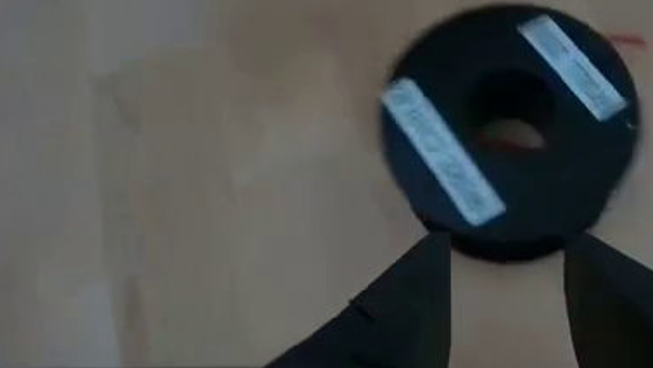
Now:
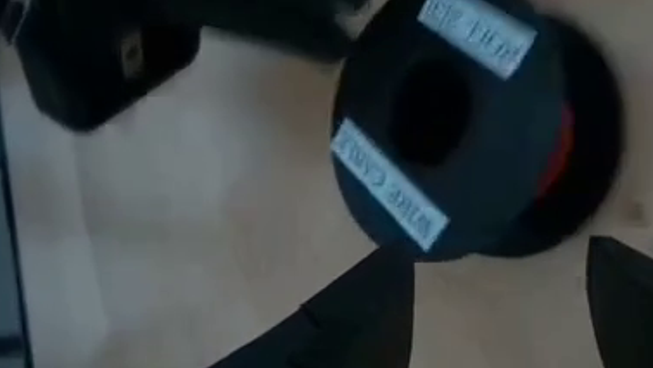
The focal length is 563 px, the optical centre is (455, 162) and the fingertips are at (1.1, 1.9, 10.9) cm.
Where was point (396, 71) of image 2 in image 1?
[485, 64]
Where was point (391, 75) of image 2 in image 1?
[477, 65]
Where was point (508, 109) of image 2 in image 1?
[590, 144]
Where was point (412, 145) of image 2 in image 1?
[477, 131]
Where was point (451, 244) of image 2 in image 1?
[502, 229]
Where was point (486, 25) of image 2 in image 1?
[588, 72]
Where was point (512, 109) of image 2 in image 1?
[594, 146]
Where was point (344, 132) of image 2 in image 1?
[406, 90]
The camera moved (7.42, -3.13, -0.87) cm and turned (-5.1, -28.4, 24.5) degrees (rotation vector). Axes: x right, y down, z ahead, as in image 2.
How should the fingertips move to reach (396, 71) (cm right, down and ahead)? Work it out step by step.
Match in image 1: (485, 64)
Lens distortion: small
Without the rotation = (485, 64) rotated by (5.1, 28.4, -24.5) degrees = (726, -77)
Shift in x = 726 - 396 = 330 px
Pixels from centre = 726 - 455 = 271 px
Depth = (focal length * move right - pixels from centre * move ahead) / shift = (563 * 7.42 - 271 * (-0.87)) / 330 = (4177.46 - (-235.77)) / 330 = 4413.23 / 330 = 13.4 cm
Right of the camera = (x - centre x) * depth / focal length = (396 - 455) * 13.4 / 563 = -1.4 cm
Down from the camera = (y - centre y) * depth / focal length = (71 - 162) * 13.4 / 563 = -2.2 cm
Offset = (right, down, depth) - fingertips = (-1.4, -2.2, 13.4) - (1.1, 1.9, 10.9) = (-2.5, -4.1, 2.5) cm
Between the fingers? no
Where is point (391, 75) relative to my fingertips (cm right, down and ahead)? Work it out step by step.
Match in image 1: (477, 65)
Lens distortion: small
Without the rotation = (477, 65) rotated by (5.1, 28.4, -24.5) degrees = (717, -70)
Shift in x = 717 - 391 = 326 px
Pixels from centre = 717 - 455 = 262 px
Depth = (focal length * move right - pixels from centre * move ahead) / shift = (563 * 7.42 - 262 * (-0.87)) / 326 = (4177.46 - (-227.94)) / 326 = 4405.4 / 326 = 13.5 cm
Right of the camera = (x - centre x) * depth / focal length = (391 - 455) * 13.5 / 563 = -1.5 cm
Down from the camera = (y - centre y) * depth / focal length = (75 - 162) * 13.5 / 563 = -2.1 cm
Offset = (right, down, depth) - fingertips = (-1.5, -2.1, 13.5) - (1.1, 1.9, 10.9) = (-2.6, -4.0, 2.6) cm
Between the fingers? no
